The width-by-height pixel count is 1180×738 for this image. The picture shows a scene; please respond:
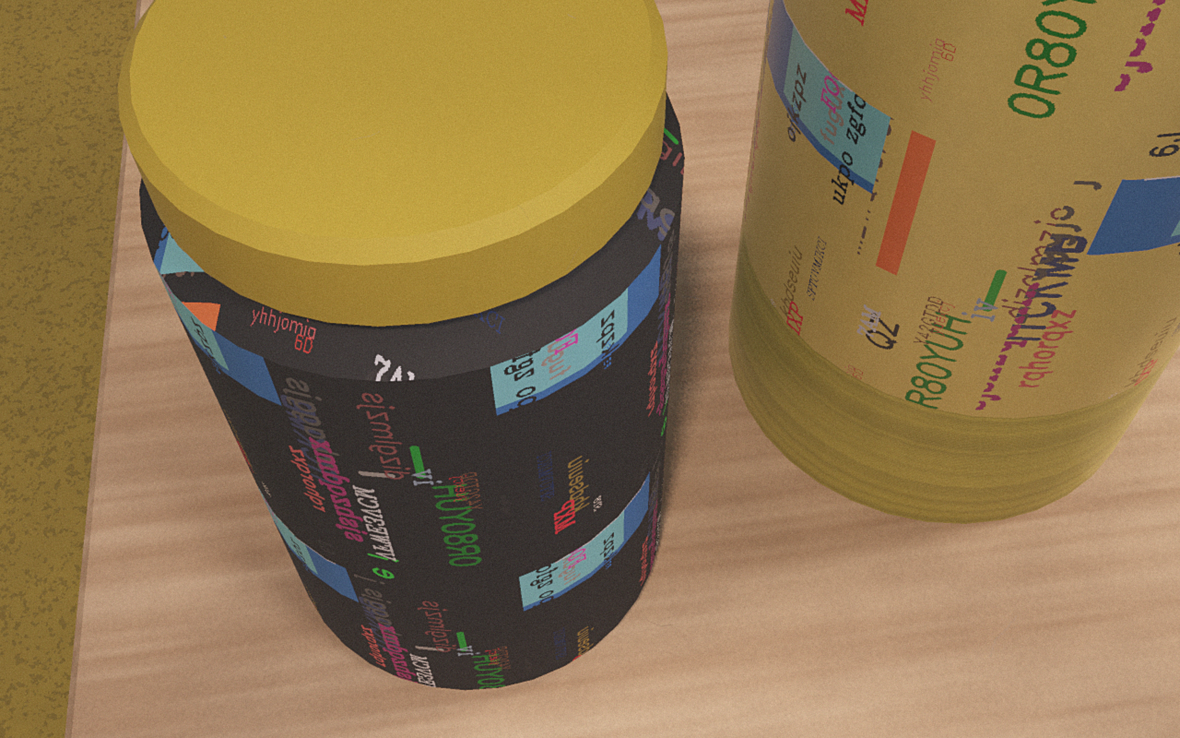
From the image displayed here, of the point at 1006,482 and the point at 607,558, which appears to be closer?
the point at 607,558

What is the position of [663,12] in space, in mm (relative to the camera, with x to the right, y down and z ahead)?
(20, -97, 347)

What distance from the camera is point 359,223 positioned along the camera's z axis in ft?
0.452

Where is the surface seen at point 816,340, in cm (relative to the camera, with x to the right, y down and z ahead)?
(4.1, -0.5, 23.1)

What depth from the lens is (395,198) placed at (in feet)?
0.458

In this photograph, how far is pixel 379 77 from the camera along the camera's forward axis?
15.1 centimetres

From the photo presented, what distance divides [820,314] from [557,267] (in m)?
0.089

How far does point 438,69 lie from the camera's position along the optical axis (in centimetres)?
15.1

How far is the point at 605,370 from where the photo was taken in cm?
16.7

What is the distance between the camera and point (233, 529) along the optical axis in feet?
0.851

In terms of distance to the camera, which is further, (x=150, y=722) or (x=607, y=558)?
(x=150, y=722)

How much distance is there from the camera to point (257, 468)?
7.49 inches

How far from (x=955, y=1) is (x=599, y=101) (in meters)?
0.049

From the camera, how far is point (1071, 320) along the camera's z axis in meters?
0.201

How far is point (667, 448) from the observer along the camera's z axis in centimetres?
26.9

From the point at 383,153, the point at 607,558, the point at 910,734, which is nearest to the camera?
the point at 383,153

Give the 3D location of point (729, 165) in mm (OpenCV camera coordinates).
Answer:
(34, -50, 314)

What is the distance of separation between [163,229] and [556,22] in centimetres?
5.5

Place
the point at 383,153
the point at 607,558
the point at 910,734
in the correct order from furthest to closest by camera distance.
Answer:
1. the point at 910,734
2. the point at 607,558
3. the point at 383,153

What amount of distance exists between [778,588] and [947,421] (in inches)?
1.91

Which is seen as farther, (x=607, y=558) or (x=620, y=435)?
(x=607, y=558)

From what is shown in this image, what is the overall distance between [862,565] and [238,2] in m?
0.160

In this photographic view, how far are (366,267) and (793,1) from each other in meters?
0.089
